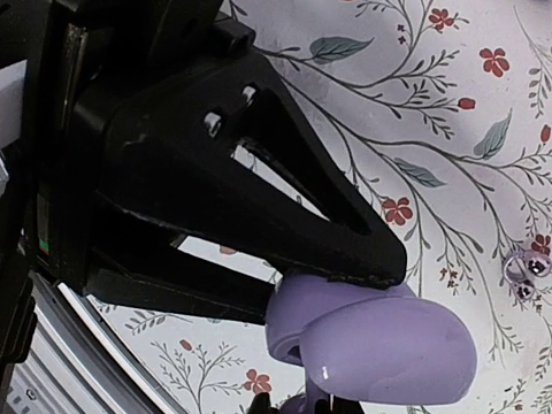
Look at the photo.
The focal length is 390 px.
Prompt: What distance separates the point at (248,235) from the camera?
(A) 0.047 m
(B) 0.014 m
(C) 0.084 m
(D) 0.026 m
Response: (C)

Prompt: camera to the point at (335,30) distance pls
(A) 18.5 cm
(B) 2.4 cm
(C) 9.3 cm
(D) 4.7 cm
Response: (A)

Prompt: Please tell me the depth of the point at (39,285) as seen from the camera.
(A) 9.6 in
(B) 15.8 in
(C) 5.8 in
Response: (A)

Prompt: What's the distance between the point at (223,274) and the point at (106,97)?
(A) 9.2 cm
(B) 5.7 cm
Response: (B)

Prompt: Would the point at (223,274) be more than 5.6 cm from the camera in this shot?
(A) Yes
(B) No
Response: (A)

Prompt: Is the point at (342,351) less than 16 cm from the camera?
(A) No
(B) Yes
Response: (B)

